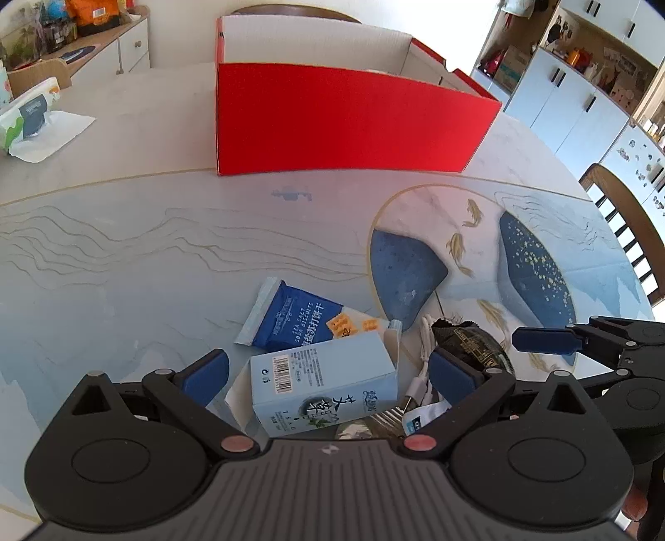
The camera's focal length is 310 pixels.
table position in the image	<125, 265>
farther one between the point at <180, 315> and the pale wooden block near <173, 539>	Pale wooden block not visible.
viewer distance to the point at <338, 41> (inches)	13.2
pixel of the red box	<340, 121>
3D dist the point at <292, 385> to the blue biscuit packet near <291, 320> (inches)	2.0
